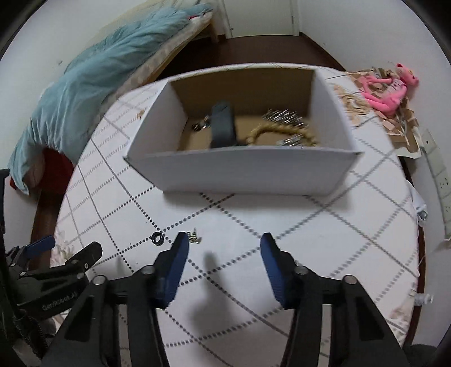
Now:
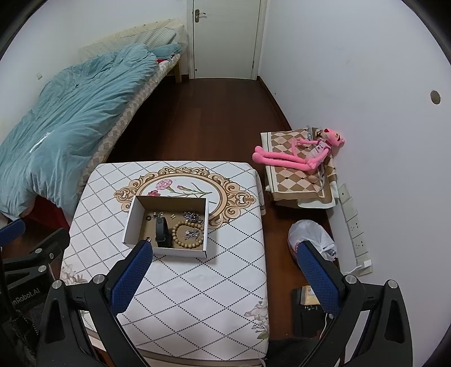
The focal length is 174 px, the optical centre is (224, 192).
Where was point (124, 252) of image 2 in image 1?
[141, 198]
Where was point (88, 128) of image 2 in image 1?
[110, 59]
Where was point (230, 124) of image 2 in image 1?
hidden
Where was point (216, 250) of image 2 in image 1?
[345, 179]
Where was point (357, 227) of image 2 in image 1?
[447, 184]
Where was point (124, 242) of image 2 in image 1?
[128, 157]
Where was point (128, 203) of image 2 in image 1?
hidden
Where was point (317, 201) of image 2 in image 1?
[404, 147]
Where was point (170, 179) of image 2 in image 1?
hidden
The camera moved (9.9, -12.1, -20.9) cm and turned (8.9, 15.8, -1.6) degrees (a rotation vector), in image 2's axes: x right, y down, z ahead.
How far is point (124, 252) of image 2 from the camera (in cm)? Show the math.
Match in image 1: (141, 198)
Lens distortion: too large to triangulate
Estimated depth ≈ 36.6 cm
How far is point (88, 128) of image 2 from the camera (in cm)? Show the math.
Match in image 1: (110, 59)
Lens distortion: too large to triangulate
Estimated depth ≈ 48.2 cm
